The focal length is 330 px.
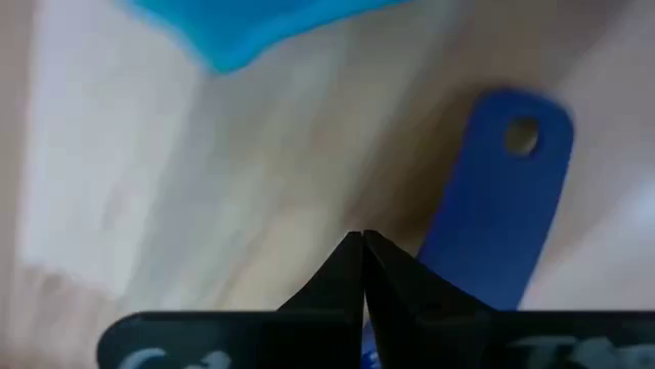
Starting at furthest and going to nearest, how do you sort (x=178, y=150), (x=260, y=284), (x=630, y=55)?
(x=260, y=284), (x=178, y=150), (x=630, y=55)

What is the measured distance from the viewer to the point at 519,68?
0.284 feet

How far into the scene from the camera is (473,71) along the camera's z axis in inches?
3.46

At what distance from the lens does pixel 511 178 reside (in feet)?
0.314

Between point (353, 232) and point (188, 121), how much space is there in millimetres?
62

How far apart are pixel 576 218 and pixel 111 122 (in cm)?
15.3

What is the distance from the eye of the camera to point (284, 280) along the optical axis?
130 mm

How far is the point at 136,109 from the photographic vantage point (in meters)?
0.102

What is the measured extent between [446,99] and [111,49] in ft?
0.316

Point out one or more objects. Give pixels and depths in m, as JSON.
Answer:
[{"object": "dark blue cup", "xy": [503, 214], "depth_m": 0.099}]

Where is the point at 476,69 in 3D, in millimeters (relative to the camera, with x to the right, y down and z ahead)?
(39, -32, 88)

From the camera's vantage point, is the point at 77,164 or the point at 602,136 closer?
the point at 602,136

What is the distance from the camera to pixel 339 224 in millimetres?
115

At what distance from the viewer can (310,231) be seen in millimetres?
118

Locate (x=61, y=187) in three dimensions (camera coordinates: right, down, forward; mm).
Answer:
(-97, 0, 119)

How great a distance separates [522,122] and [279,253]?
9.1 centimetres

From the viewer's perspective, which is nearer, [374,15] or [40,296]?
[374,15]

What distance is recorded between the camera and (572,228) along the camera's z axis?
4.23 inches
